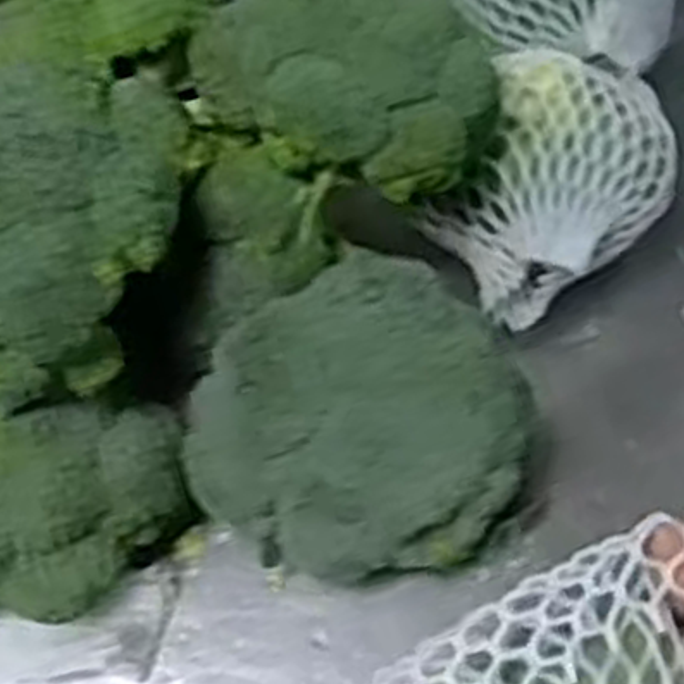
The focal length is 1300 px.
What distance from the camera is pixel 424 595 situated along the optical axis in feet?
1.867

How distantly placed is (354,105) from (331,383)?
0.105m

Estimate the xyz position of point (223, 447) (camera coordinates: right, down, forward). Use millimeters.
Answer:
(-47, 42, 520)

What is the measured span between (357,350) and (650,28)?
231 millimetres

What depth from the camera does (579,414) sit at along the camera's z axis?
2.035 feet

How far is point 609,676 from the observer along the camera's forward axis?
420mm

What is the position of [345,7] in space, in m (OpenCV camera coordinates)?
(0.001, -0.126, 0.488)

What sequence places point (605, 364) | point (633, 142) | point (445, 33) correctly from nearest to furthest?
point (445, 33) < point (633, 142) < point (605, 364)

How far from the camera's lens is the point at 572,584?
427mm

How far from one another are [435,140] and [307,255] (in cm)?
6.9

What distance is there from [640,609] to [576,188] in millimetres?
197

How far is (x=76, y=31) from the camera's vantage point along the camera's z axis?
0.524 m

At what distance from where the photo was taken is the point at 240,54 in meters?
0.496

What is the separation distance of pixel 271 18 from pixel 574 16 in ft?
0.530

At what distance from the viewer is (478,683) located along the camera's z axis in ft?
1.403

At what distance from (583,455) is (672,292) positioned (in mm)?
91

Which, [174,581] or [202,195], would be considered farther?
[174,581]

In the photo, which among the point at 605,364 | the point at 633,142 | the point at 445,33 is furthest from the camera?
the point at 605,364

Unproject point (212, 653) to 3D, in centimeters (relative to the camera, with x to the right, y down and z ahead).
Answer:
(-5.6, 13.4, 56.7)

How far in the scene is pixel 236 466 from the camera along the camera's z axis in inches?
20.46

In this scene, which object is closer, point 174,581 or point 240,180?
point 240,180

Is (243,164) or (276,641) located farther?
(276,641)

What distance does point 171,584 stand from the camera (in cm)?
57.7
